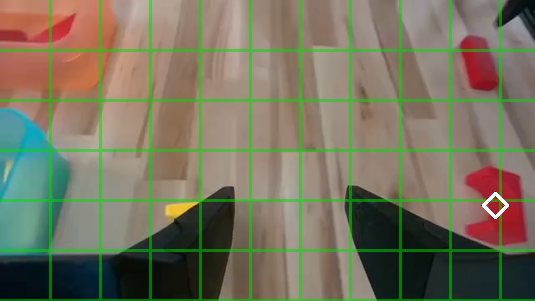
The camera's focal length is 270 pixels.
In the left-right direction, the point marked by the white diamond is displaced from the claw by 194 mm right.
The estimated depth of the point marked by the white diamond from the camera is 243 mm.
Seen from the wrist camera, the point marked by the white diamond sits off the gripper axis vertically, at 72 mm down.
